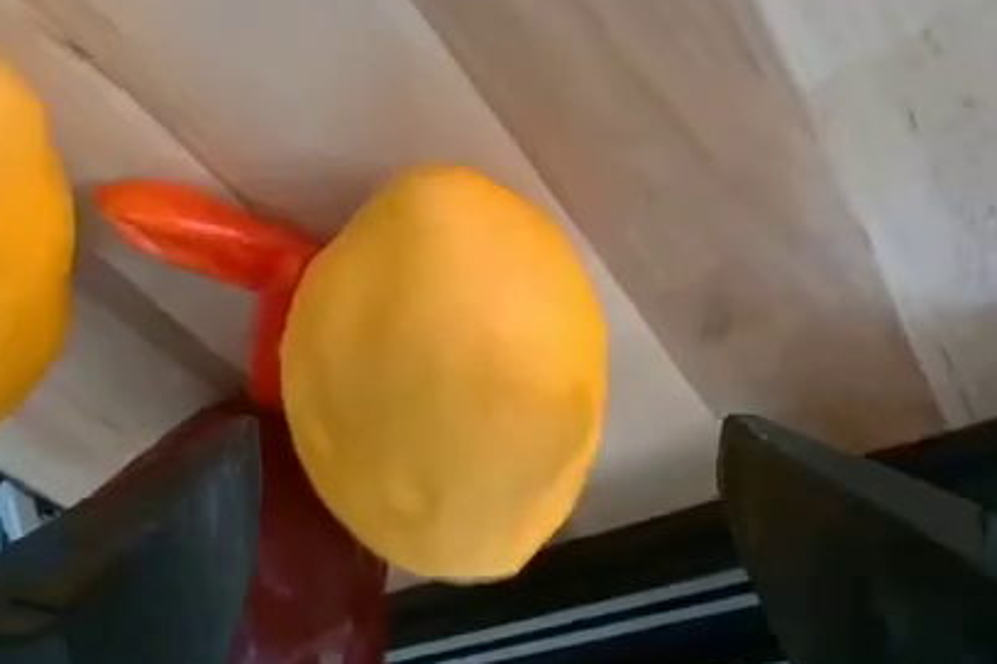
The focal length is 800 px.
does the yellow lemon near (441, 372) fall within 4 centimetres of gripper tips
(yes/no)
yes

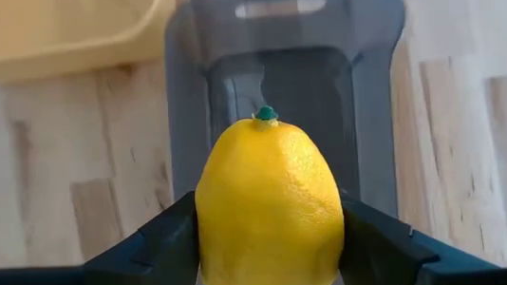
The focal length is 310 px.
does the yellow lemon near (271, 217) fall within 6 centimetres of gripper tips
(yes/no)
yes

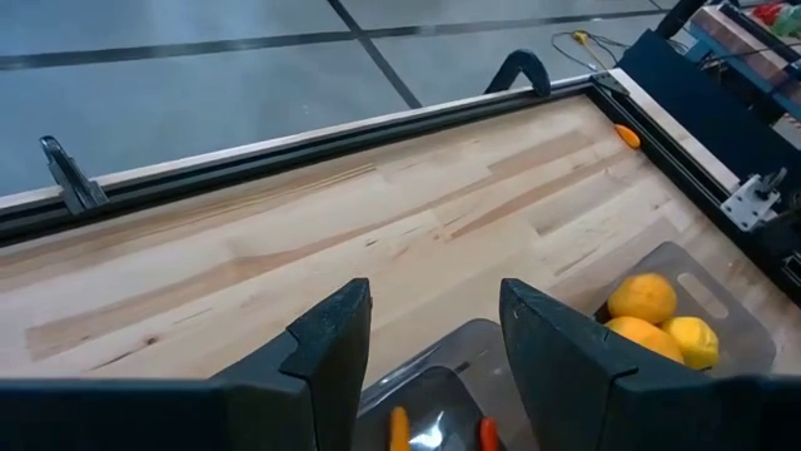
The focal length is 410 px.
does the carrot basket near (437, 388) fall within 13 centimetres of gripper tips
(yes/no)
no

